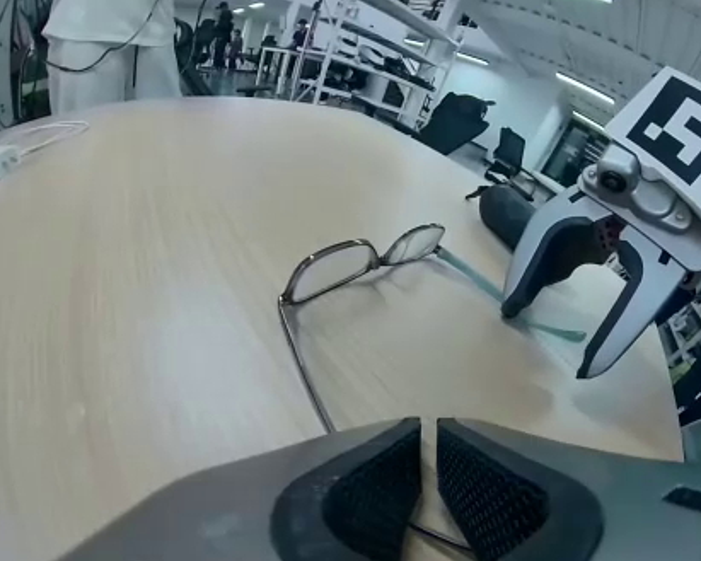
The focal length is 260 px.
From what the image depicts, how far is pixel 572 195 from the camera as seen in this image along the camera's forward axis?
13.5 centimetres

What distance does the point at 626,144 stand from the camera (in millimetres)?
82

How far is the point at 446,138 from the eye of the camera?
1.358 metres

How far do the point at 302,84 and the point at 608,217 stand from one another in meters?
3.702

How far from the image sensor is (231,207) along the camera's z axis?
19.6 centimetres

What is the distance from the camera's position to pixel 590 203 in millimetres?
124

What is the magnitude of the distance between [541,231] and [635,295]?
0.082 meters

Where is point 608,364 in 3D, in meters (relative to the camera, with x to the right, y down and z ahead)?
(0.143, 0.049, 0.094)

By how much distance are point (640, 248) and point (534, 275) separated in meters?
0.077

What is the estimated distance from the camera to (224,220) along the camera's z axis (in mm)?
182

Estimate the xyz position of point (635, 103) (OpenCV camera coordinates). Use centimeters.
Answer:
(15.4, -11.2, 7.3)

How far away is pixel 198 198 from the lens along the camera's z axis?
0.196 m

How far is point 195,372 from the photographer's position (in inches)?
4.05

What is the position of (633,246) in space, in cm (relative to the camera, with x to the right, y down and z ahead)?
(16.6, -2.5, 9.4)

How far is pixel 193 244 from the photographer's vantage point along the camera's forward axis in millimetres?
157
